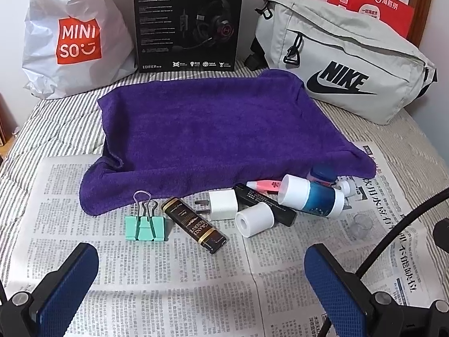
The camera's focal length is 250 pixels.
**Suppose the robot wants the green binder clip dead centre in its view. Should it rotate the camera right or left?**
Left.

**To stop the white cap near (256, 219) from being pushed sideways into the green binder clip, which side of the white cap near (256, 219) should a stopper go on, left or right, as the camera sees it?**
Left.

